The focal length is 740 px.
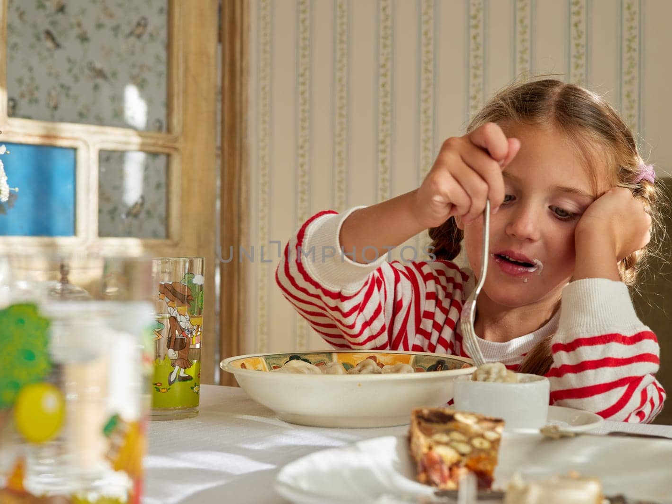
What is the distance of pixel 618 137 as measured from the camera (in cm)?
117

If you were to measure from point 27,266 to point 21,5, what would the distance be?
6.85ft

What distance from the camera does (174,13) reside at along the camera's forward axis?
94.1 inches

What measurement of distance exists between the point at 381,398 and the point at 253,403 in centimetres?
19

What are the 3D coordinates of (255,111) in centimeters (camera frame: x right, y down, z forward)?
(-28, -49, 257)

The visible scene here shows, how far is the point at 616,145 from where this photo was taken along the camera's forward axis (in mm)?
1154

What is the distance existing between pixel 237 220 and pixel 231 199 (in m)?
0.08

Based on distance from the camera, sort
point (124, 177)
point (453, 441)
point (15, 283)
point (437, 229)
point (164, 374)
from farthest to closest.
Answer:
point (124, 177) > point (437, 229) > point (164, 374) > point (453, 441) > point (15, 283)

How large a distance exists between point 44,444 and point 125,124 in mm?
2139

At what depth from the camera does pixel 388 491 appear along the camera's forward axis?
36 centimetres

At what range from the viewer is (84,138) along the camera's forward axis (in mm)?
2198

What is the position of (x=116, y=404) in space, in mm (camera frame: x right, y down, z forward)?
(-89, 62, 299)

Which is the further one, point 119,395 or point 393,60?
point 393,60

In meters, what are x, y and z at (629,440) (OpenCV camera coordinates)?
(0.16, 0.10, 0.40)

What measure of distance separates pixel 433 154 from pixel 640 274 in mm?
859

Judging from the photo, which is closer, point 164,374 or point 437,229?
point 164,374

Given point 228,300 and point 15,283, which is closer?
point 15,283

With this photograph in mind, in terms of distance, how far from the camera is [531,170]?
104 cm

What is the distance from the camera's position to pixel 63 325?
286mm

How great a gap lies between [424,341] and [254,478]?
757 millimetres

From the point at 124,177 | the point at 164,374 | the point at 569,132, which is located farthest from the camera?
the point at 124,177

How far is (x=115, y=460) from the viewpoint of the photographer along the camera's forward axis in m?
0.30

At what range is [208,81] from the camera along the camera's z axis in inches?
98.3
